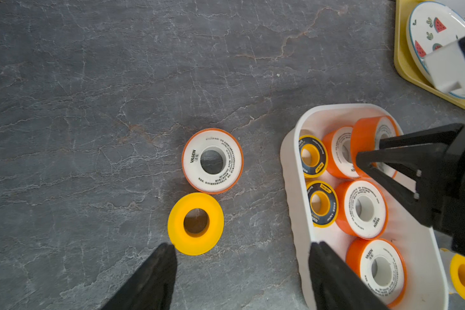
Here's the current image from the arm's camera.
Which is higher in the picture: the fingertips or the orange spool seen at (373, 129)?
In the picture, the orange spool seen at (373, 129) appears higher than the fingertips.
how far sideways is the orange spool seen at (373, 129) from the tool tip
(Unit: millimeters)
Estimate: 152 millimeters to the right.
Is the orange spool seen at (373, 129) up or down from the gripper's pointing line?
It's down in the gripper's frame.
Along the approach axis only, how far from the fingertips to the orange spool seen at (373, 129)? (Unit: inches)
Roughly 6.1 inches.
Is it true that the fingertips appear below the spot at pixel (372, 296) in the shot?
No.
